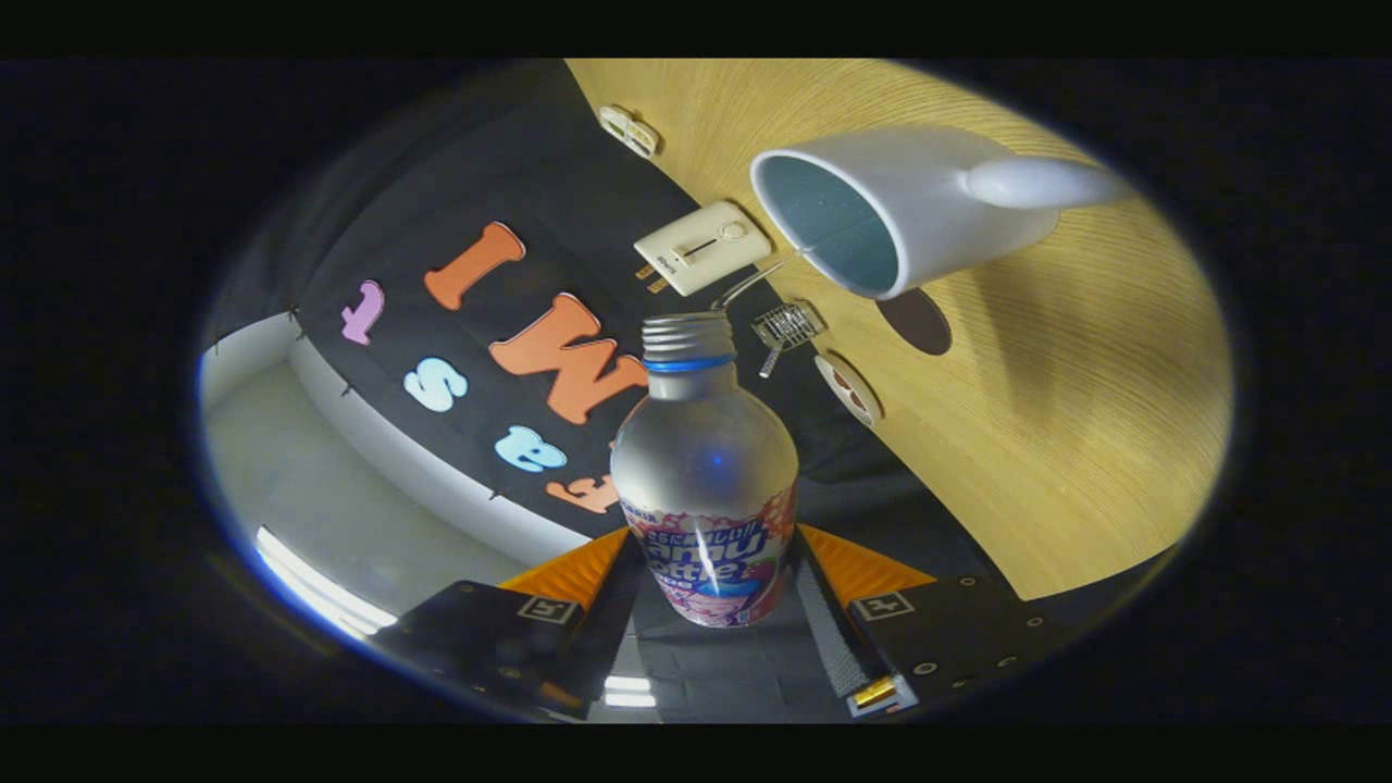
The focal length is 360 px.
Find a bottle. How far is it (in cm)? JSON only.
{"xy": [705, 479], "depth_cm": 10.3}
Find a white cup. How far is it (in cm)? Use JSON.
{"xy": [924, 202], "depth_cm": 6.8}
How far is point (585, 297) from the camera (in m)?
0.78
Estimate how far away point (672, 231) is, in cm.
40.5
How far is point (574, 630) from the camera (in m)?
0.07
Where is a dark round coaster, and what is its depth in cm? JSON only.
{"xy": [916, 322], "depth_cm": 26.8}
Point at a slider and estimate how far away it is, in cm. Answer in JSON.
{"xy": [701, 245], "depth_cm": 41.5}
